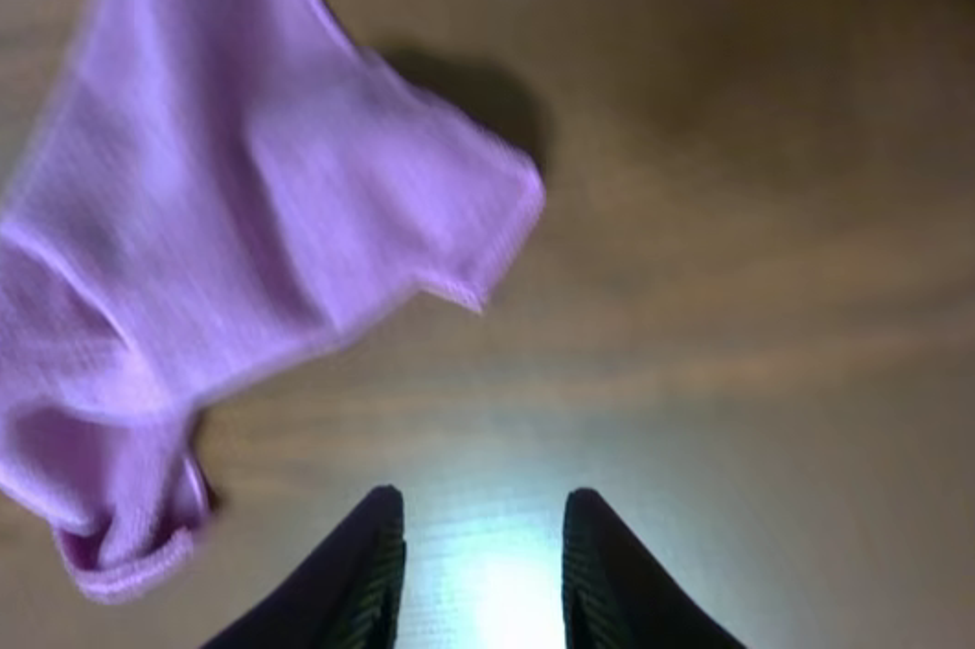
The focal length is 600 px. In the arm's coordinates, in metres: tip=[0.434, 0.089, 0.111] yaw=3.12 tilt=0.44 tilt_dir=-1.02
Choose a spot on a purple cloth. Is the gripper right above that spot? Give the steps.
Purple cloth: at (252, 192)
Spot straight below the gripper: (569, 394)
Offset right in the image ≈ -0.114 m
Offset up in the image ≈ 0.072 m
Image right, in the arm's axes = (cos(yaw), sin(yaw)) = (cos(3.12), sin(3.12)) = (-1.000, 0.022)
Image up, in the arm's axes = (-sin(yaw), cos(yaw)) = (-0.022, -1.000)
Move = offset right · image right + offset up · image up = -0.114 · (-1.000, 0.022) + 0.072 · (-0.022, -1.000) = (0.112, -0.075) m
New position = tip + move = (0.434, 0.089) + (0.112, -0.075) = (0.546, 0.014) m
Length of the move = √(0.112² + (-0.075)²) = 0.135 m
Lined up (within 0.02 m)? 0.135 ≥ 0.02, so no
